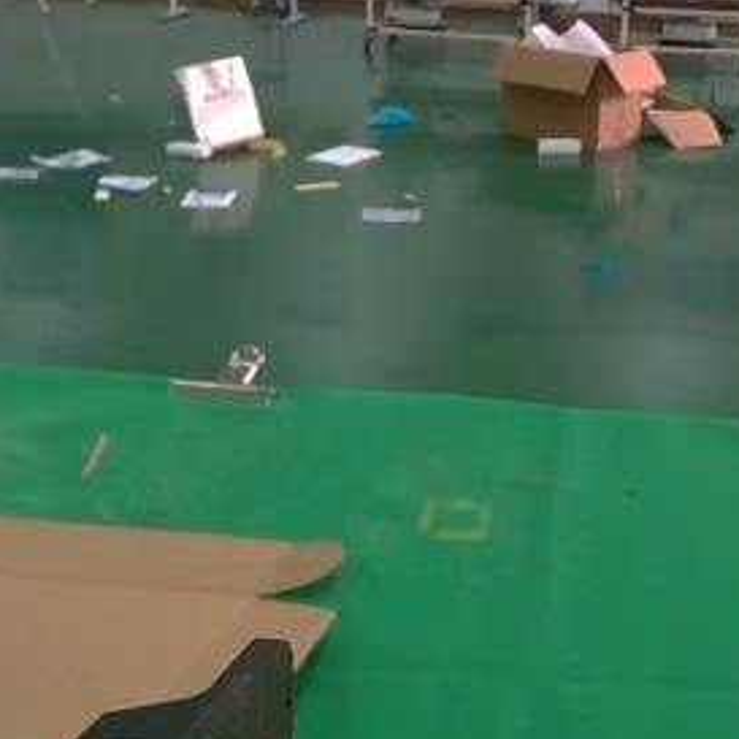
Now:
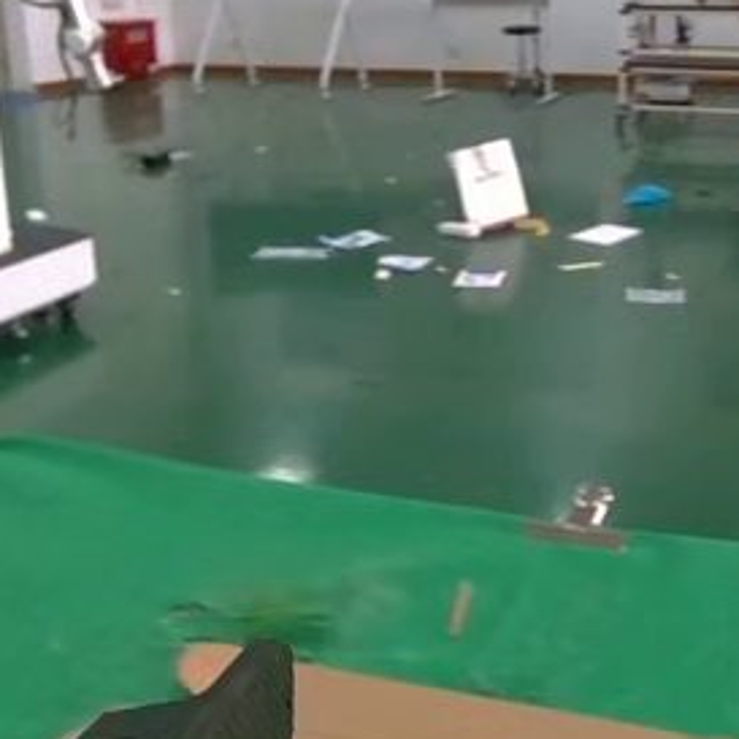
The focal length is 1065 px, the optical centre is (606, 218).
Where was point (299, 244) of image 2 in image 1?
[7, 164]
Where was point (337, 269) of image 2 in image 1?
[51, 190]
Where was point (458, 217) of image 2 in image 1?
[188, 137]
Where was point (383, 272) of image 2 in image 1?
[102, 192]
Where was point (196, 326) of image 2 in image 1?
out of view
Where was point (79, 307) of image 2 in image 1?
out of view
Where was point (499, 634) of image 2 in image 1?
[128, 475]
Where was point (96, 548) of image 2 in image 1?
out of view
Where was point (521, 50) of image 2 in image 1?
out of view
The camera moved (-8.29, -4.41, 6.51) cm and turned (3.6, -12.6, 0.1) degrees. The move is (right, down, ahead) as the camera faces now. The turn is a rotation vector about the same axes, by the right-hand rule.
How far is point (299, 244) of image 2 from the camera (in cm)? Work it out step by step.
In image 1: (7, 164)
Lens distortion: too large to triangulate
Depth ≈ 416.0 cm
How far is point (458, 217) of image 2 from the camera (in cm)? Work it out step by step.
In image 1: (188, 137)
Lens distortion: small
Without the rotation = (188, 137) rotated by (-3.6, 12.6, -0.1) degrees = (441, 208)
Parallax in x = 441 − 458 = -17 px
Pixels from centre = 441 − 606 = -165 px
Depth = (focal length × move right − pixels from centre × move ahead) / parallax = (1065 × (-8.29) − (-165) × 6.51) / (-17) = (-8828.85 − (-1074.15)) / (-17) = -7754.7 / (-17) = 456.2 cm
